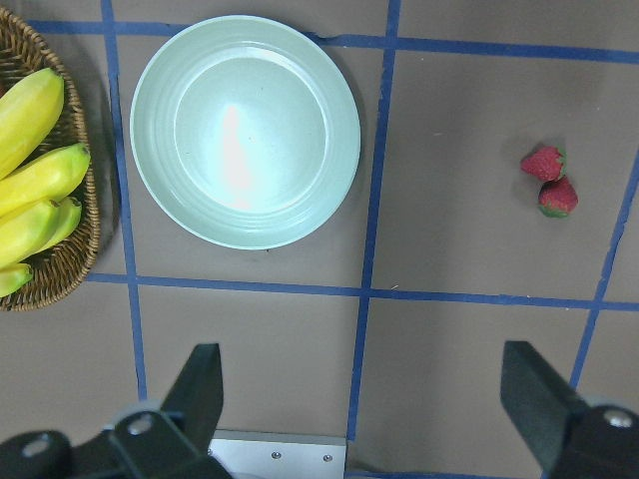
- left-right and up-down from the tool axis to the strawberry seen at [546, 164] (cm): 17.1 to the right, 5.1 up
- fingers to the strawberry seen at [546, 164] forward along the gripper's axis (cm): 26.1
